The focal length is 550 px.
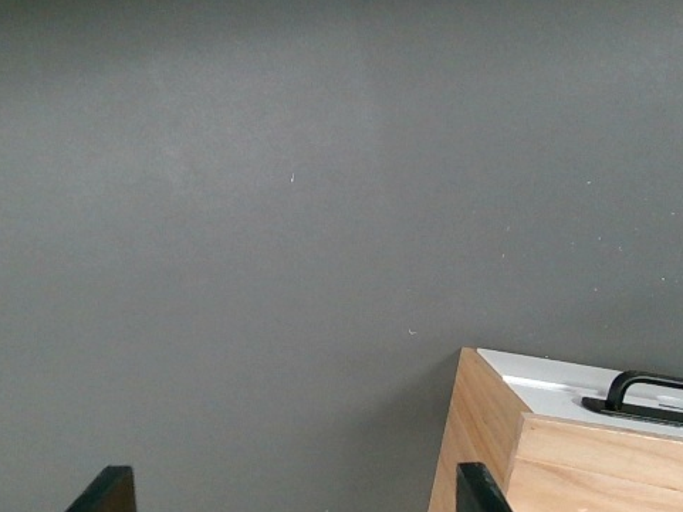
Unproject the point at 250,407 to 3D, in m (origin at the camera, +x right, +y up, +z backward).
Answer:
(-0.100, -0.168, -0.595)

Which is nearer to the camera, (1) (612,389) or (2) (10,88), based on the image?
(1) (612,389)

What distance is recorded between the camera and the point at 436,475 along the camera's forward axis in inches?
23.28

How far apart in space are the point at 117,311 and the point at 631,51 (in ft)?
1.95

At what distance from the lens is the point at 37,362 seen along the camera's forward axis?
1.938 feet

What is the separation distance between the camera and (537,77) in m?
0.57

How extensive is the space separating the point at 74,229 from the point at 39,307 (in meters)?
0.10

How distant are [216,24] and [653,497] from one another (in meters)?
0.56

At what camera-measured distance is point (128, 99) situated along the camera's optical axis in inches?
22.44

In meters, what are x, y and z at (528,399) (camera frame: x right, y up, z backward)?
(0.146, -0.112, -0.423)

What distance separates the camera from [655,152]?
57.6 centimetres

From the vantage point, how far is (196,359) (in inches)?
23.26

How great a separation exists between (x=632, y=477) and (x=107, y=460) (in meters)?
0.52

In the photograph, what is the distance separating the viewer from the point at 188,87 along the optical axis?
569 mm

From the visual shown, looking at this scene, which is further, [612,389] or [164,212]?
[164,212]

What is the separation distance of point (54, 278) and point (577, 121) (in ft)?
1.88

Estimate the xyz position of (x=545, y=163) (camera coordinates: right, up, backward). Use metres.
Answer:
(0.210, 0.094, -0.576)

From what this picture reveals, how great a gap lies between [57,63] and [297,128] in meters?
0.25

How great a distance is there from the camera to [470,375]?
1.761 ft

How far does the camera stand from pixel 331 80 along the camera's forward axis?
569 mm
